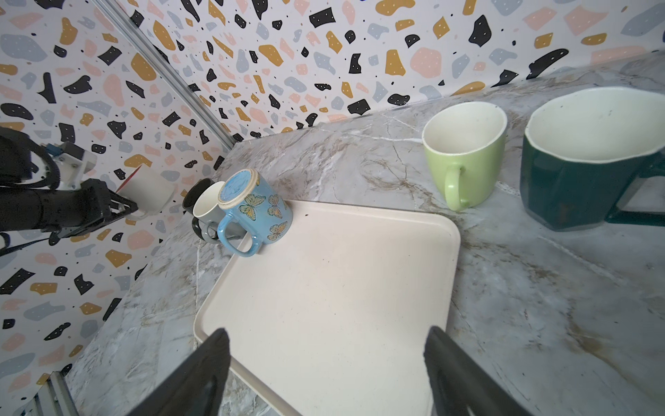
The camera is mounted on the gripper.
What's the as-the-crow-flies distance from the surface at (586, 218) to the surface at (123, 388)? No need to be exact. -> approx 69 centimetres
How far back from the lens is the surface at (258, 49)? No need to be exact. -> 56 centimetres from the camera.
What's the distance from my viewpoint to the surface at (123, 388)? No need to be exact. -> I'd say 40 centimetres.
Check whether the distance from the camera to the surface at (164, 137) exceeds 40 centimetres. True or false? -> true
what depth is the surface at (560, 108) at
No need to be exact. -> 22 centimetres, roughly.
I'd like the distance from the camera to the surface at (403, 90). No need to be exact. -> 52 centimetres, roughly.
